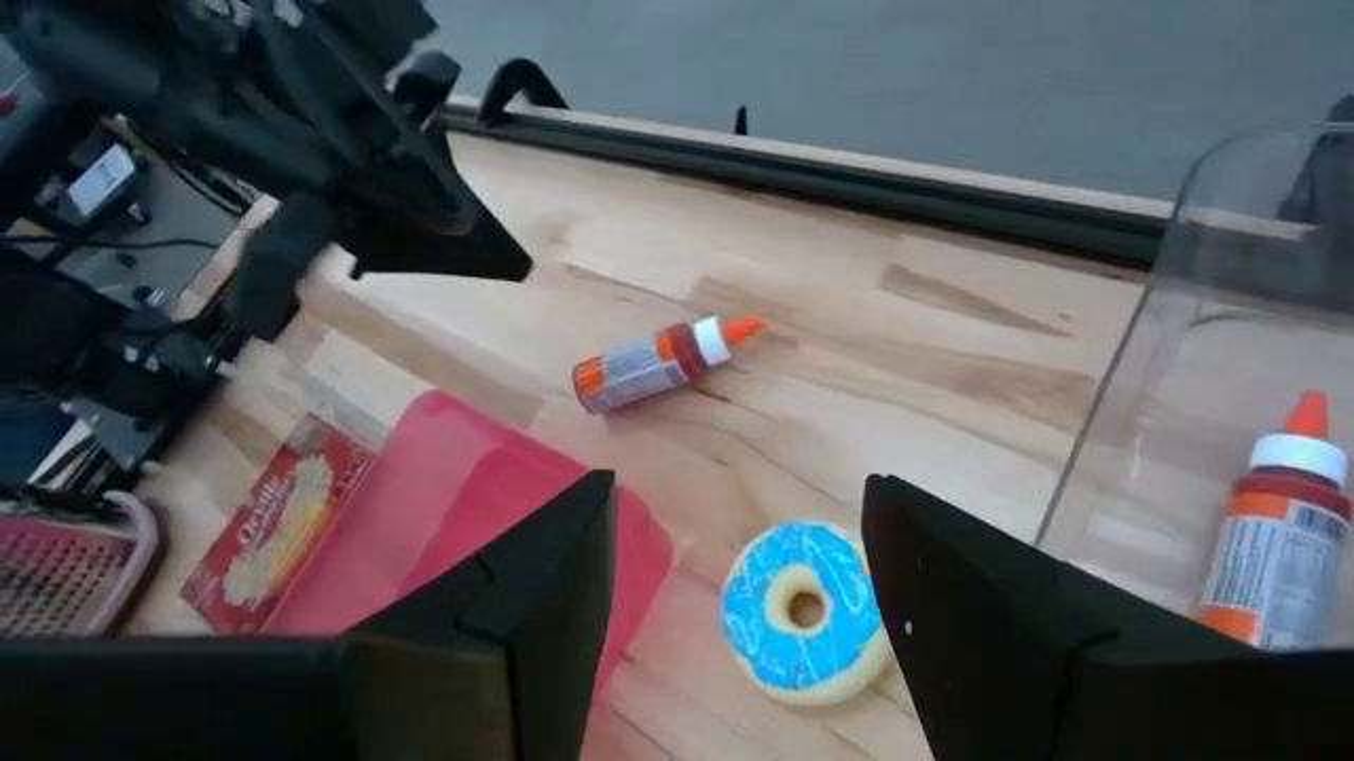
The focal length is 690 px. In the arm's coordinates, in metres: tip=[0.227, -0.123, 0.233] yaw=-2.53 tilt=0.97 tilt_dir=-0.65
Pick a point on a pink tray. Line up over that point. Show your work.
Pink tray: at (462, 476)
Going straight down, the gripper lands at: (930, 694)
Gap right in the image ≈ -0.276 m
Gap up in the image ≈ 0.147 m
Image right, in the arm's axes = (cos(yaw), sin(yaw)) = (cos(-2.53), sin(-2.53)) = (-0.819, -0.574)
Image up, in the arm's axes = (-sin(yaw), cos(yaw)) = (0.574, -0.819)
Move = gap right × image right + gap up × image up = -0.276 × (-0.819, -0.574) + 0.147 × (0.574, -0.819) = (0.310, 0.038) m
Target = tip + move = (0.227, -0.123) + (0.310, 0.038) = (0.537, -0.085) m
Length of the move = √(0.310² + 0.038²) = 0.312 m
Lined up before the move (within 0.02 m)? 0.312 ≥ 0.02, so no
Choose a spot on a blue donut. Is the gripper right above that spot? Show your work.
Blue donut: at (800, 557)
Going straight down, the gripper lands at: (930, 694)
Gap right in the image ≈ -0.045 m
Gap up in the image ≈ 0.059 m
Image right, in the arm's axes = (cos(yaw), sin(yaw)) = (cos(-2.53), sin(-2.53)) = (-0.819, -0.574)
Image up, in the arm's axes = (-sin(yaw), cos(yaw)) = (0.574, -0.819)
Move = gap right × image right + gap up × image up = -0.045 × (-0.819, -0.574) + 0.059 × (0.574, -0.819) = (0.071, -0.022) m
Target = tip + move = (0.227, -0.123) + (0.071, -0.022) = (0.298, -0.145) m
Length of the move = √(0.071² + (-0.022)²) = 0.074 m
Lined up (within 0.02 m)? 0.074 ≥ 0.02, so no
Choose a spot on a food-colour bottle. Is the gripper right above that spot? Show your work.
Food-colour bottle: at (669, 358)
Going straight down, the gripper lands at: (930, 694)
Gap right in the image ≈ -0.111 m
Gap up in the image ≈ 0.184 m
Image right, in the arm's axes = (cos(yaw), sin(yaw)) = (cos(-2.53), sin(-2.53)) = (-0.819, -0.574)
Image up, in the arm's axes = (-sin(yaw), cos(yaw)) = (0.574, -0.819)
Move = gap right × image right + gap up × image up = -0.111 × (-0.819, -0.574) + 0.184 × (0.574, -0.819) = (0.197, -0.087) m
Target = tip + move = (0.227, -0.123) + (0.197, -0.087) = (0.424, -0.210) m
Length of the move = √(0.197² + (-0.087)²) = 0.215 m
Lined up (within 0.02 m)? 0.215 ≥ 0.02, so no
